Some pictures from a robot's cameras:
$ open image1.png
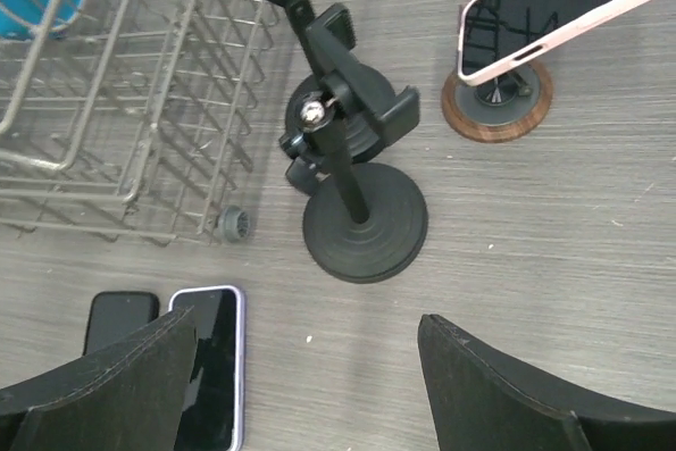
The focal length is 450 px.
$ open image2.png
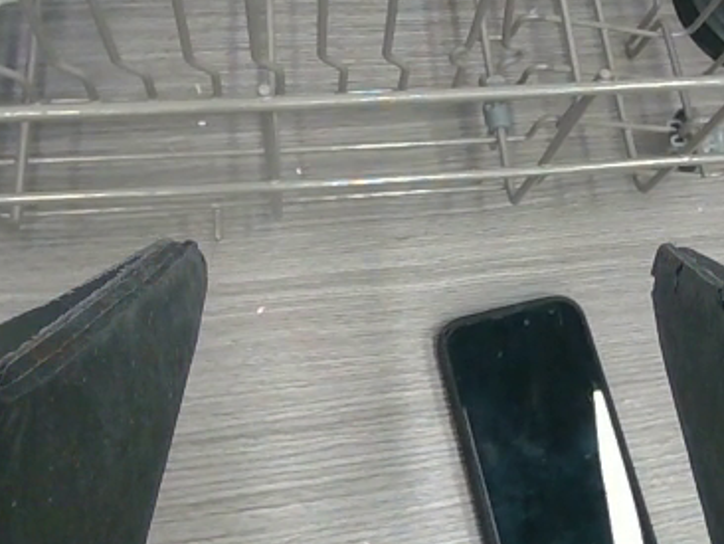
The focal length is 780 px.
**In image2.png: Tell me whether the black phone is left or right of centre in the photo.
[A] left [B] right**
[B] right

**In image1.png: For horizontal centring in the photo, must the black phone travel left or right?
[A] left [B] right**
[B] right

